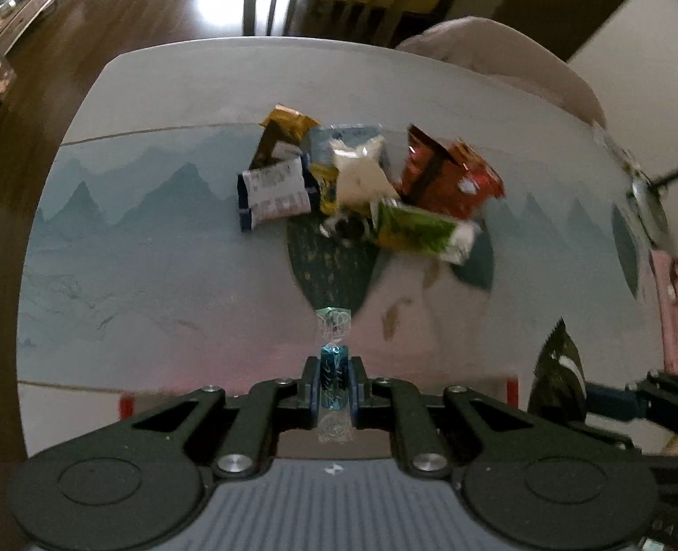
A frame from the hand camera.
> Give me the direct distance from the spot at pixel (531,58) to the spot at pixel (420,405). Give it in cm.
82.5 centimetres
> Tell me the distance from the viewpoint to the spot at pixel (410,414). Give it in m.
0.079 metres
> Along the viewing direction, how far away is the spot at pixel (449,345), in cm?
32.8 centimetres
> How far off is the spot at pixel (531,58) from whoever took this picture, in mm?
547 millimetres
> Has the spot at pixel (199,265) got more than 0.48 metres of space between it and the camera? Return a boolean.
False
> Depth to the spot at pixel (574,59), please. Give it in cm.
77.7 centimetres
